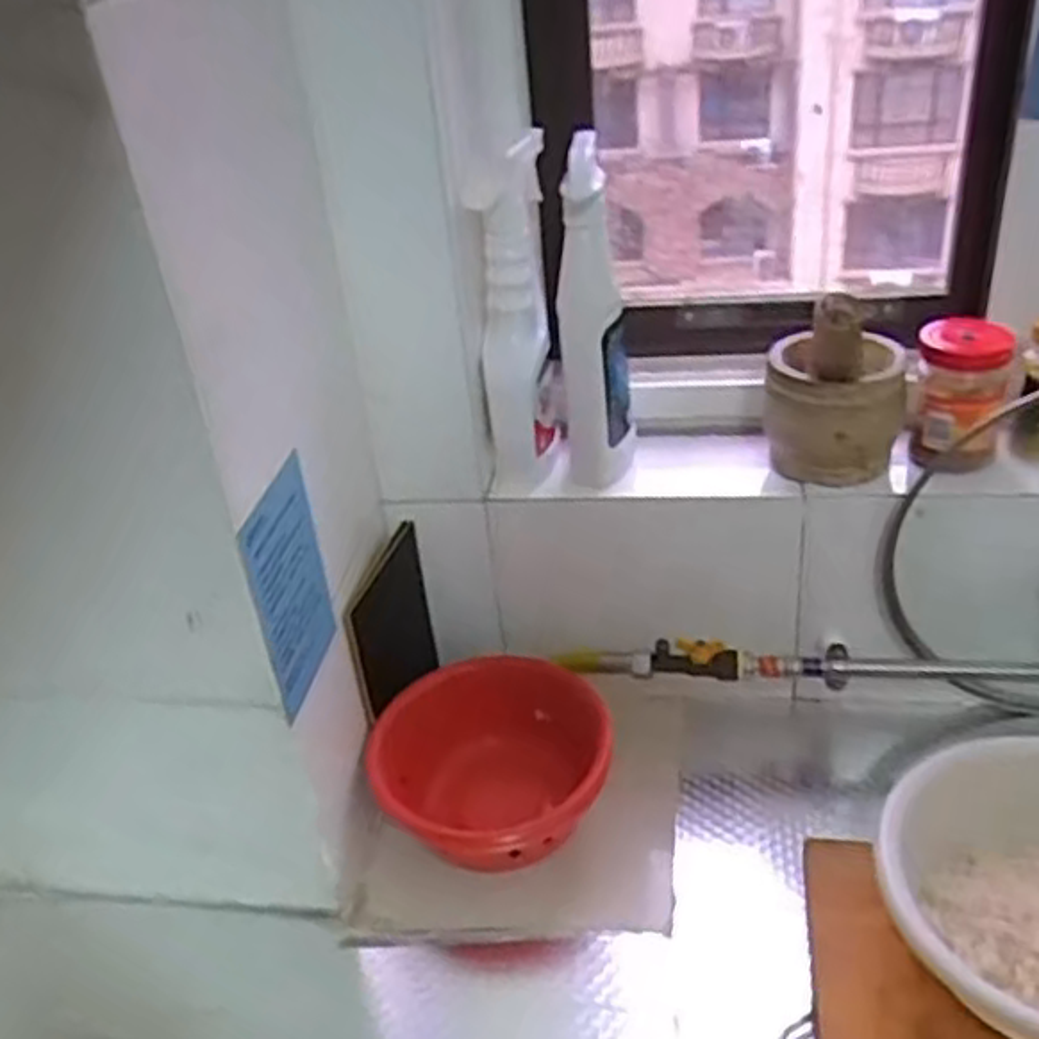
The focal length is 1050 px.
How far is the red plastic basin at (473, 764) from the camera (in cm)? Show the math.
Endpoints: (363, 762), (612, 762)
Physical size ≈ 19.6 cm
Apparent size = 612 - 363 = 249 px
Depth = focal length * physical size / apparent size = 1050 * 19.6 / 249 = 82.7 cm
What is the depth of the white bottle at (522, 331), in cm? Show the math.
Endpoints: (508, 149), (529, 490)
Physical size ≈ 26.7 cm
Apparent size = sqrt((529 - 508)^2 + (490 - 149)^2) = 342 px
Depth = focal length * physical size / apparent size = 1050 * 26.7 / 342 = 82.0 cm
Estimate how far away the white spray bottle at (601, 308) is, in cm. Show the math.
Endpoints: (577, 131), (606, 489)
Physical size ≈ 27.4 cm
Apparent size = sqrt((606 - 577)^2 + (489 - 131)^2) = 359 px
Depth = focal length * physical size / apparent size = 1050 * 27.4 / 359 = 80.1 cm
